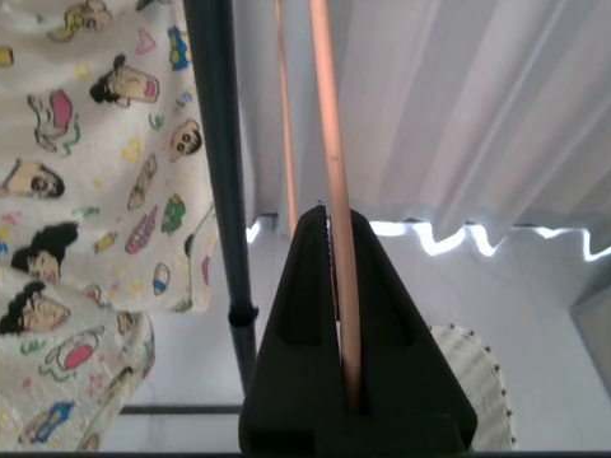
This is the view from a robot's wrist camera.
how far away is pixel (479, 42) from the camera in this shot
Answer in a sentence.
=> I'd say 852 mm.
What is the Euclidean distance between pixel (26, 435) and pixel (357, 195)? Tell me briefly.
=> Close to 1043 mm.
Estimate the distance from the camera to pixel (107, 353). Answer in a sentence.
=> That's 415 mm.
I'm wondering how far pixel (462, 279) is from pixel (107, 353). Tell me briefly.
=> Around 1136 mm.
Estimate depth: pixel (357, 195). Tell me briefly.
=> About 1281 mm from the camera.
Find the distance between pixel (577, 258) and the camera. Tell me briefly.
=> About 1387 mm.
